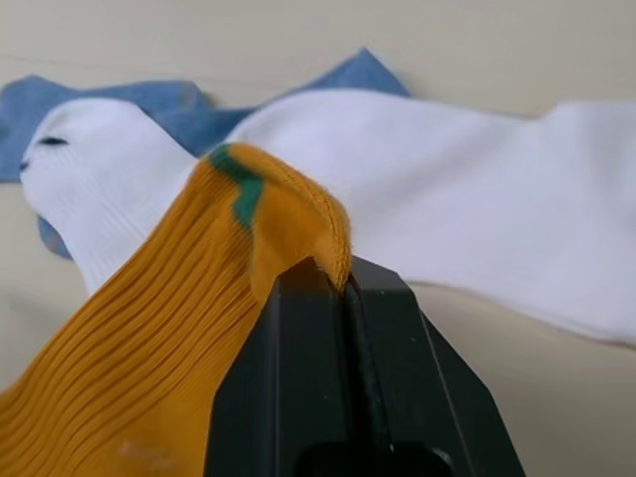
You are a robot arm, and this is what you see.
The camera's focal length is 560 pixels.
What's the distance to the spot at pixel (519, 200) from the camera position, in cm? Measured from the camera, the spot at pixel (519, 200) is 19.3 cm away.
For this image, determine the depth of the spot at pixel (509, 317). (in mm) In camera coordinates, the spot at pixel (509, 317) has a depth of 180 mm.
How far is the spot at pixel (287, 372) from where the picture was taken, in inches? The estimated depth of the spot at pixel (287, 372) from the camera is 2.5 in.
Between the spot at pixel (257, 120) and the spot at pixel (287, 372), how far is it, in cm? A straight line from the spot at pixel (287, 372) to the spot at pixel (257, 120) would be 19.7 cm long.
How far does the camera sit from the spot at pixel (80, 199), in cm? The spot at pixel (80, 199) is at a depth of 27.1 cm.
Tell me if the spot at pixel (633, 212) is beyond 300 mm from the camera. No.
